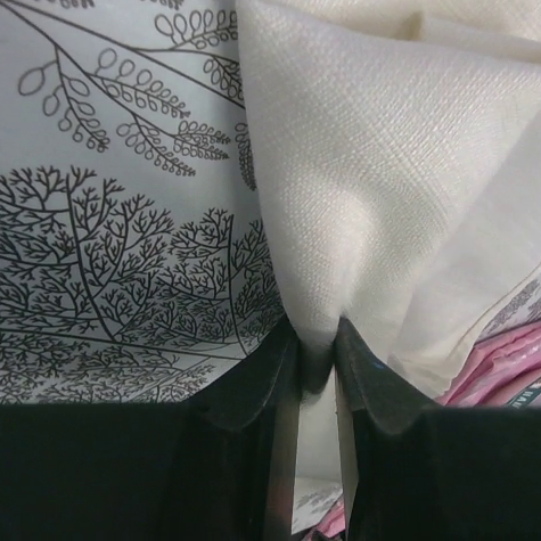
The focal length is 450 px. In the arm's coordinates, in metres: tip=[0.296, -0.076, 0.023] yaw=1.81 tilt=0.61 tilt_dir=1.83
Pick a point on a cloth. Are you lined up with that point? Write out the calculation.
Cloth: pixel (506, 365)
Going straight down, the gripper lands at: (304, 310)
Offset right in the image ≈ 0.149 m
Offset up in the image ≈ -0.157 m
Image right, in the arm's axes = (cos(yaw), sin(yaw)) = (cos(1.81), sin(1.81)) = (-0.237, 0.972)
Image up, in the arm's axes = (-sin(yaw), cos(yaw)) = (-0.972, -0.237)
Move = offset right × image right + offset up × image up = 0.149 × (-0.237, 0.972) + (-0.157) × (-0.972, -0.237) = (0.117, 0.182) m
New position = tip + move = (0.296, -0.076) + (0.117, 0.182) = (0.413, 0.106) m
Length of the move = √(0.117² + 0.182²) = 0.216 m
Lined up (within 0.02 m)? 0.216 ≥ 0.02, so no
